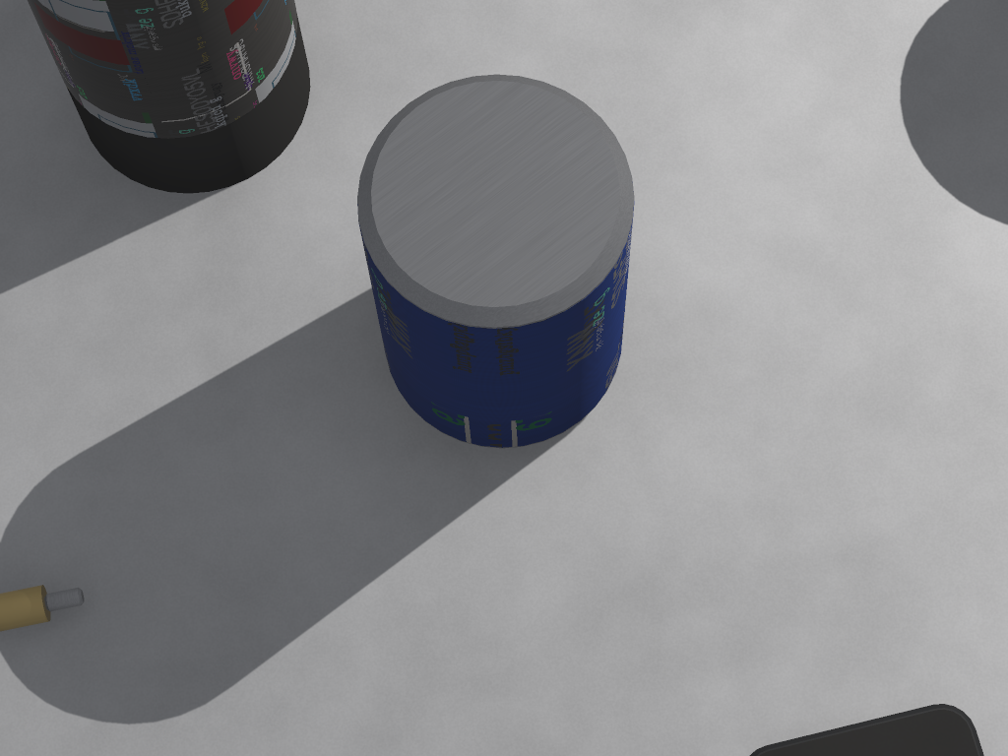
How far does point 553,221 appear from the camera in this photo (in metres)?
0.570

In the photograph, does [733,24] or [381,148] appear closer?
[381,148]

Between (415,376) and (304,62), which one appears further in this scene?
(304,62)

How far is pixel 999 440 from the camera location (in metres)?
0.662

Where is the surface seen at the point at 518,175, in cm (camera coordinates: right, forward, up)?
(0.4, 57.5, 5.4)

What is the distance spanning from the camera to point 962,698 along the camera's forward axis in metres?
0.636

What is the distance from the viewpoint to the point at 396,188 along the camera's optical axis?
574 mm

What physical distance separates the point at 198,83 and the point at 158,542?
0.139 m

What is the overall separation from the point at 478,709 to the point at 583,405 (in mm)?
96

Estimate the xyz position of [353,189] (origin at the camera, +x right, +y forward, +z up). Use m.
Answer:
(-0.048, 0.696, 0.061)

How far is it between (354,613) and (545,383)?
0.096 metres

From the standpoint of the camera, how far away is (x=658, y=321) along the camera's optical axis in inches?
26.69

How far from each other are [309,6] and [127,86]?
10.9cm

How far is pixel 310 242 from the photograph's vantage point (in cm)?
69.0

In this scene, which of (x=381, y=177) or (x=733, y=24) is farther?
(x=733, y=24)

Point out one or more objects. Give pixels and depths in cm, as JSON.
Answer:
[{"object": "can", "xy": [498, 256], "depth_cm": 56.7}]

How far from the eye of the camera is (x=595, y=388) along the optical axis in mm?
646

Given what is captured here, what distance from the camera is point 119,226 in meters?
0.693
